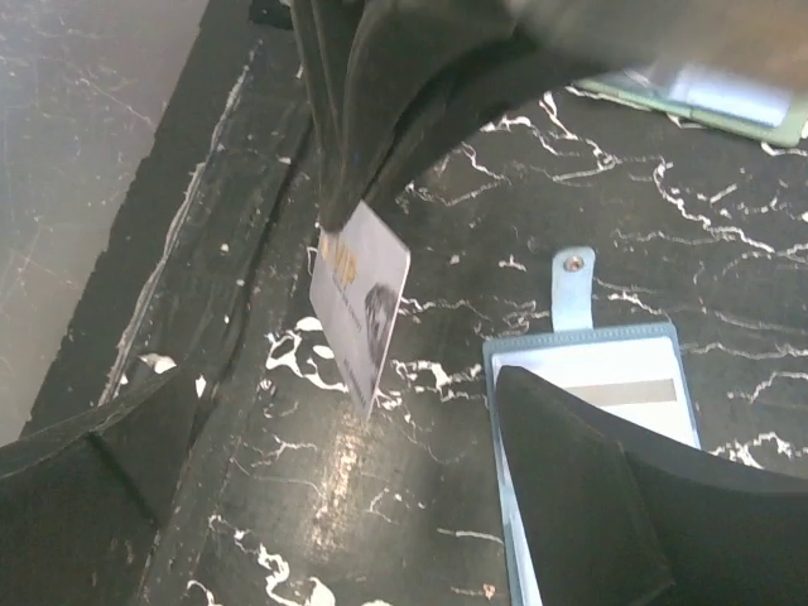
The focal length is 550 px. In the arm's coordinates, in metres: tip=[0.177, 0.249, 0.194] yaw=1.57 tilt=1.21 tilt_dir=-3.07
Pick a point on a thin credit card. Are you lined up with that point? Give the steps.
Thin credit card: pixel (364, 255)
Where the gripper would land if lowered straight down: (406, 440)
Offset right in the image ~ 0.005 m (measured in the arm's xy plane; from this camera angle, the point appears left of the landing spot)
Offset up in the image ~ 0.040 m
Image right, in the arm's axes = (cos(yaw), sin(yaw)) = (cos(1.57), sin(1.57)) = (0.001, 1.000)
Image up, in the arm's axes = (-sin(yaw), cos(yaw)) = (-1.000, 0.001)
Move = offset right * image right + offset up * image up = 0.005 * (0.001, 1.000) + 0.040 * (-1.000, 0.001) = (-0.040, 0.005) m
Goal = tip + move = (0.177, 0.249) + (-0.040, 0.005) = (0.137, 0.254) m
Distance to move = sqrt((-0.040)**2 + 0.005**2) = 0.040 m
Lined up (within 0.02 m)? 0.040 >= 0.02, so no
